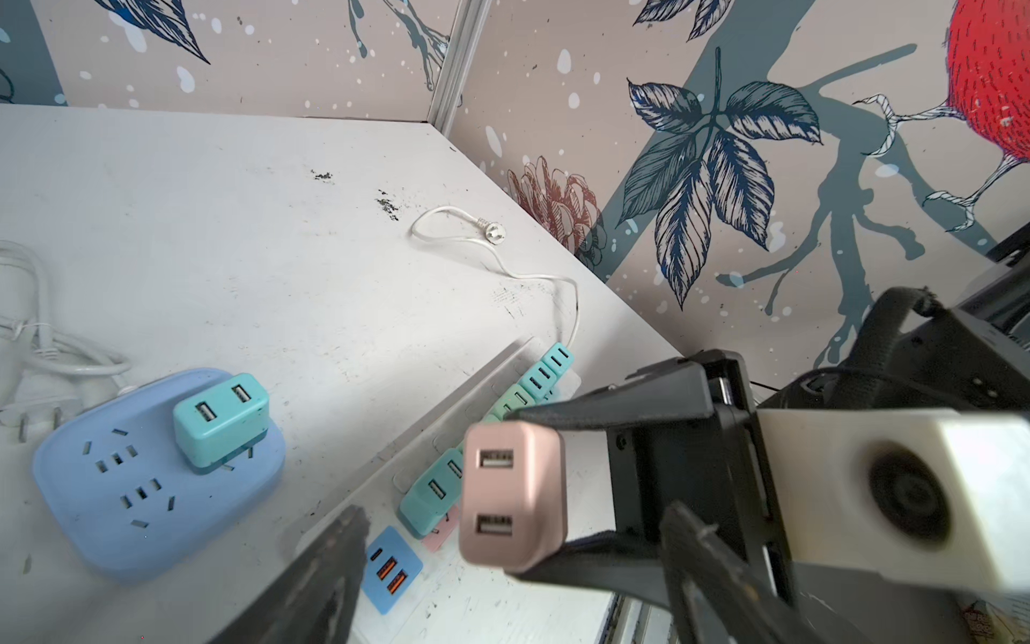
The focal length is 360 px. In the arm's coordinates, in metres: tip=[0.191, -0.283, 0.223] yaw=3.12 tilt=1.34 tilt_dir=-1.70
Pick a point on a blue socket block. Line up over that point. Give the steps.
Blue socket block: at (151, 474)
Where the gripper would land: (476, 554)
Error right in the picture ~ -0.143 m
Error up in the picture ~ 0.065 m
Picture right, in the arm's axes = (cos(yaw), sin(yaw)) = (cos(3.12), sin(3.12)) = (-1.000, 0.022)
Picture up, in the arm's axes = (-sin(yaw), cos(yaw)) = (-0.022, -1.000)
Move = error right * picture right + error up * picture up = -0.143 * (-1.000, 0.022) + 0.065 * (-0.022, -1.000) = (0.142, -0.068) m
New position = tip + move = (0.191, -0.283) + (0.142, -0.068) = (0.333, -0.351) m
Distance to move = sqrt(0.142**2 + (-0.068)**2) = 0.157 m
Lined up before the move (within 0.02 m)? 0.157 >= 0.02, so no
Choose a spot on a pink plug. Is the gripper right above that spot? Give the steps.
Pink plug: at (513, 497)
Where the gripper would land: (476, 554)
Error right in the picture ~ 0.007 m
Error up in the picture ~ 0.011 m
Picture right, in the arm's axes = (cos(yaw), sin(yaw)) = (cos(3.12), sin(3.12)) = (-1.000, 0.022)
Picture up, in the arm's axes = (-sin(yaw), cos(yaw)) = (-0.022, -1.000)
Move = error right * picture right + error up * picture up = 0.007 * (-1.000, 0.022) + 0.011 * (-0.022, -1.000) = (-0.007, -0.011) m
New position = tip + move = (0.191, -0.283) + (-0.007, -0.011) = (0.184, -0.294) m
Distance to move = sqrt((-0.007)**2 + (-0.011)**2) = 0.013 m
Lined up (within 0.02 m)? 0.013 < 0.02, so yes
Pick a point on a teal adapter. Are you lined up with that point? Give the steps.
Teal adapter: at (220, 420)
Where the gripper would land: (476, 554)
Error right in the picture ~ -0.114 m
Error up in the picture ~ 0.080 m
Picture right, in the arm's axes = (cos(yaw), sin(yaw)) = (cos(3.12), sin(3.12)) = (-1.000, 0.022)
Picture up, in the arm's axes = (-sin(yaw), cos(yaw)) = (-0.022, -1.000)
Move = error right * picture right + error up * picture up = -0.114 * (-1.000, 0.022) + 0.080 * (-0.022, -1.000) = (0.112, -0.083) m
New position = tip + move = (0.191, -0.283) + (0.112, -0.083) = (0.303, -0.366) m
Distance to move = sqrt(0.112**2 + (-0.083)**2) = 0.139 m
Lined up (within 0.02 m)? 0.139 >= 0.02, so no
